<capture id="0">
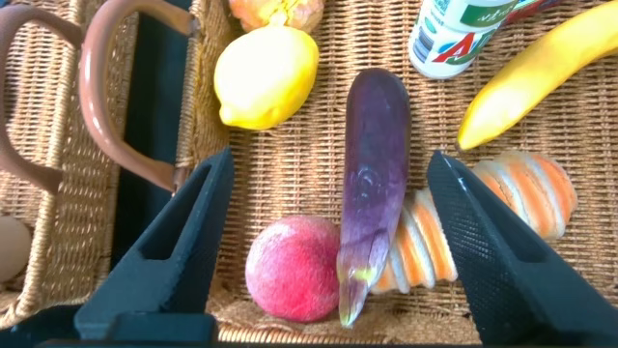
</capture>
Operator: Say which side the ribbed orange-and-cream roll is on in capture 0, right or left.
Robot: right
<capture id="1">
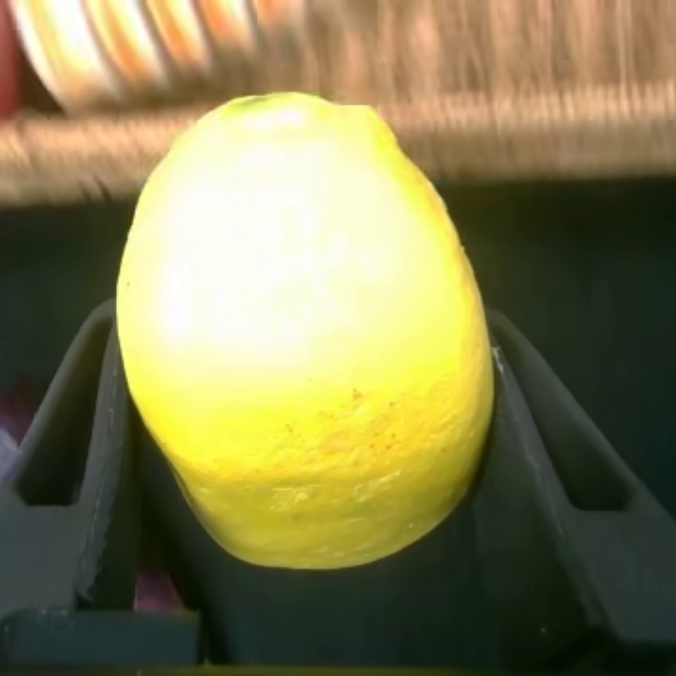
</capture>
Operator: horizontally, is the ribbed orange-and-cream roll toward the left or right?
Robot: left
